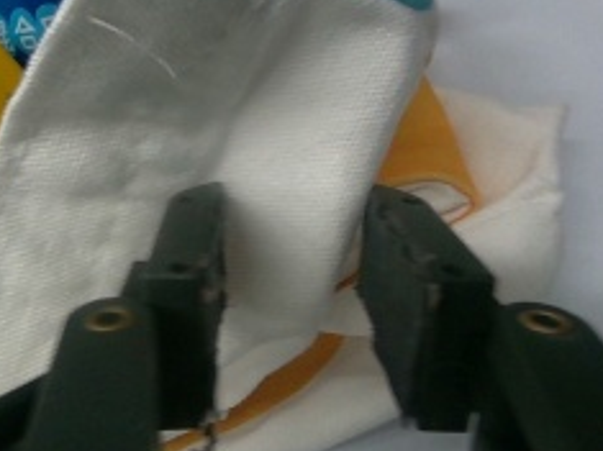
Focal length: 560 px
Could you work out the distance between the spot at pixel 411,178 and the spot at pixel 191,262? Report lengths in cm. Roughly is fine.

Around 10 centimetres

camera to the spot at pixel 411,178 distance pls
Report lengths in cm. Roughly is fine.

Around 16 centimetres

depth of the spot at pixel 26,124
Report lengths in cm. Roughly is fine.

Around 9 centimetres

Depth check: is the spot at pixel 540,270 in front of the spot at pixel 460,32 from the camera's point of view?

Yes

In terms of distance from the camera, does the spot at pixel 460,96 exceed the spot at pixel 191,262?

Yes

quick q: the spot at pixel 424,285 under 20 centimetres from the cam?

Yes

